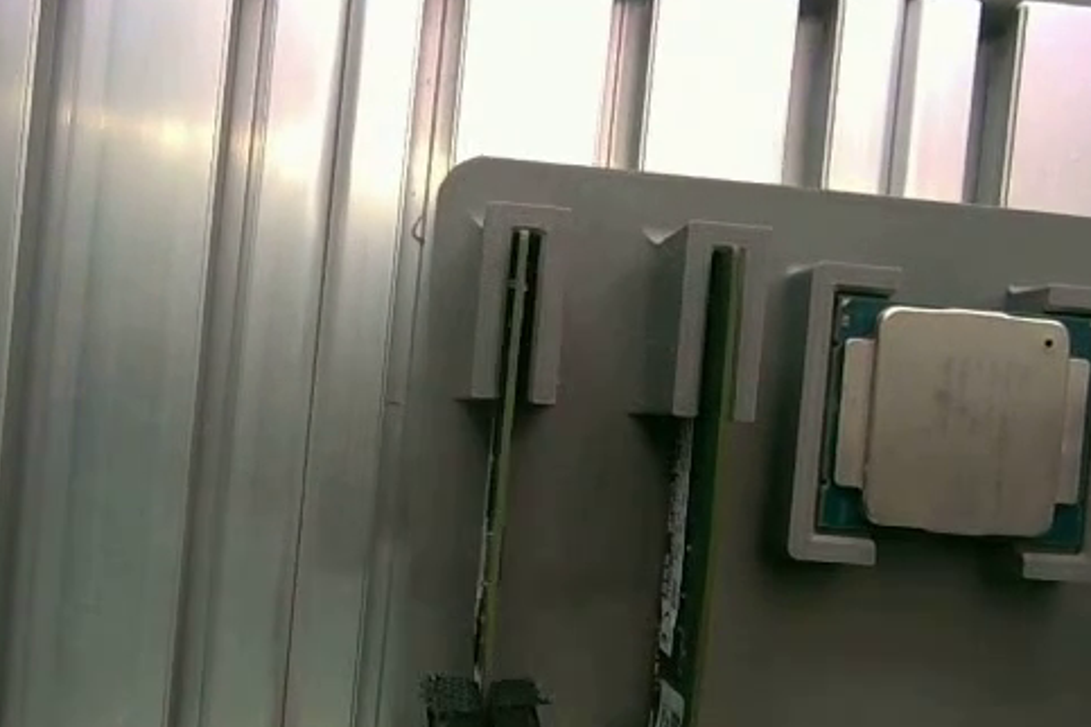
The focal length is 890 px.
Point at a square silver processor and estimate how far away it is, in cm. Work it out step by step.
Position in the image: (972, 384)
Edge pixels: (958, 534), (976, 311)
Size in pixels = sqrt((976 - 958)^2 + (534 - 311)^2) = 224 px
True size ≈ 4.3 cm
Depth = focal length * true size / size in pixels = 890 * 4.3 / 224 = 17.1 cm
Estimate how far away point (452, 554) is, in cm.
18.5
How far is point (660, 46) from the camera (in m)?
0.188
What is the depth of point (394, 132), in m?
0.188
